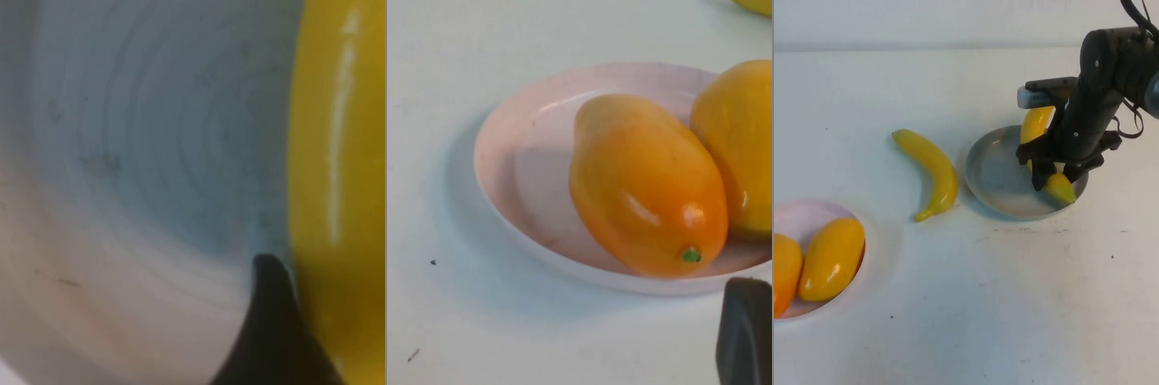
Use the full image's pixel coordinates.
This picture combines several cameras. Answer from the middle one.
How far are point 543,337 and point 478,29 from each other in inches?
11.47

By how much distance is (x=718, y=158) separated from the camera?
0.274 metres

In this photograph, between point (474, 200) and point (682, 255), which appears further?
point (474, 200)

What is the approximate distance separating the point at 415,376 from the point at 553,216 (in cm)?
10.6

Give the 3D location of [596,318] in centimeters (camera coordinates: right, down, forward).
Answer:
(0.7, 5.5, 25.6)

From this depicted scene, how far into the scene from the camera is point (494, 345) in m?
0.243

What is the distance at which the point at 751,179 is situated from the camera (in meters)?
0.262

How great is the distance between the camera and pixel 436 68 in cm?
41.3

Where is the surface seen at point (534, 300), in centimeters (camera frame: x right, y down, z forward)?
(-2.0, 4.9, 26.2)

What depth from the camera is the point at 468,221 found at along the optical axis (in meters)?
0.298

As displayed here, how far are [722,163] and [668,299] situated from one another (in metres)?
0.066

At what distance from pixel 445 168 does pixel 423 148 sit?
2.5 centimetres

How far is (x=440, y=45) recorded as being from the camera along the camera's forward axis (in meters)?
0.438

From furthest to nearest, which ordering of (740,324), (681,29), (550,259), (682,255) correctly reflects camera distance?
(681,29) → (550,259) → (682,255) → (740,324)

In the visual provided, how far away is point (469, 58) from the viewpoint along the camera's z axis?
425mm

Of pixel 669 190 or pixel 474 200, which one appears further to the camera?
pixel 474 200

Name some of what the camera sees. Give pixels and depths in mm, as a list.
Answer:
- pink plate [518, 166]: 328 mm

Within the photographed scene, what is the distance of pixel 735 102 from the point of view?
0.286 metres
